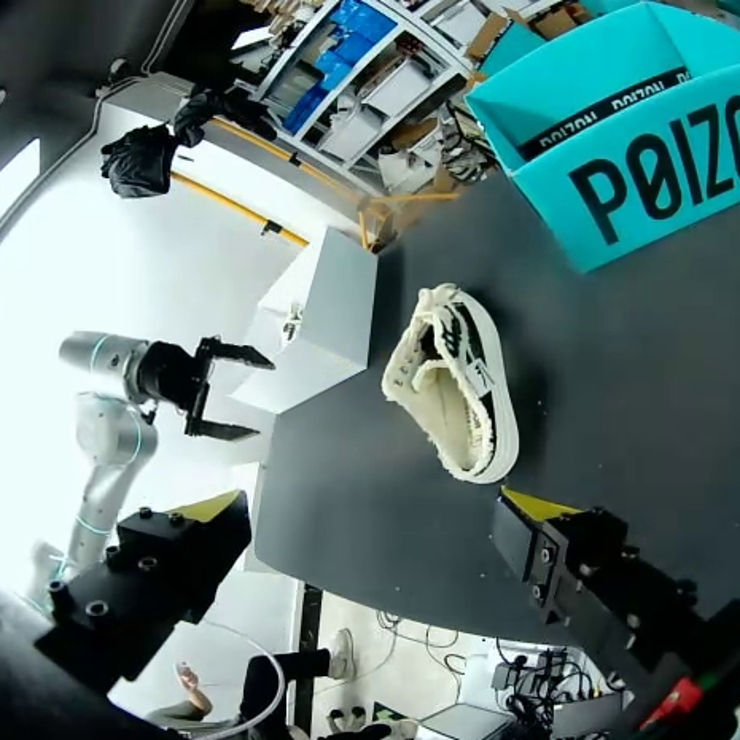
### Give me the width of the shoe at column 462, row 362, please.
The shoe at column 462, row 362: about 0.125 m.

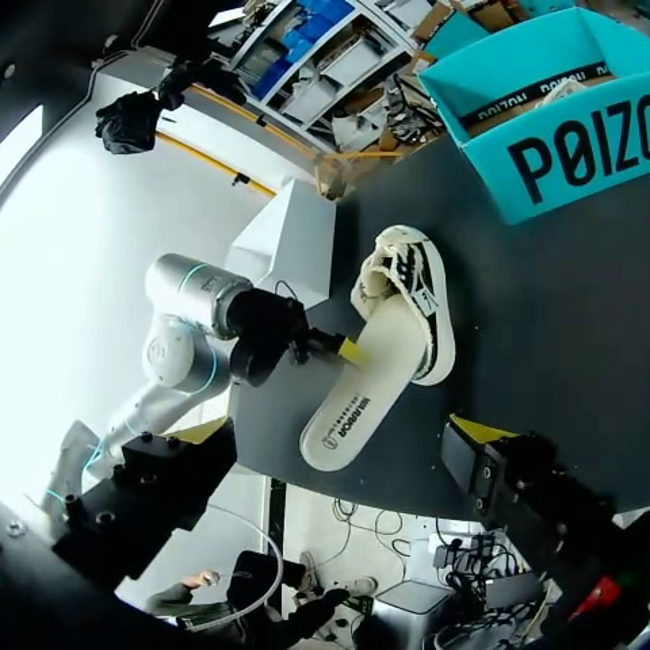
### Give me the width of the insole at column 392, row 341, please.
The insole at column 392, row 341: about 0.069 m.

